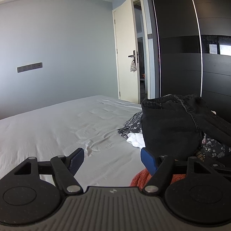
how far the spot at pixel (101, 18) from the half-open door @ (126, 62)
a) 1.09 m b) 1.72 m
Answer:
a) 1.09 m
What is the distance between the white bed sheet @ (50, 128) and the spot at pixel (57, 128), measured point to point?
a) 0.09 m b) 0.03 m c) 0.04 m d) 0.06 m
Answer:
d) 0.06 m
depth from camera for the white bed sheet @ (50, 128)
a) 0.21 m b) 0.75 m c) 0.49 m d) 0.32 m
Answer:
b) 0.75 m
How far back from the lens is the spot at pixel (57, 128)?
a) 0.74 m b) 5.50 m c) 1.44 m d) 2.82 m
Answer:
a) 0.74 m
which is nearer, the spot at pixel (19, 73) or the half-open door @ (126, 62)
a) the half-open door @ (126, 62) b) the spot at pixel (19, 73)
Answer:
b) the spot at pixel (19, 73)
Estimate depth: the spot at pixel (33, 123).
a) 0.84 m b) 0.47 m c) 0.26 m
Answer:
a) 0.84 m
the camera and the spot at pixel (173, 84) less than 1 m apart?
a) Yes b) No
Answer:
b) No
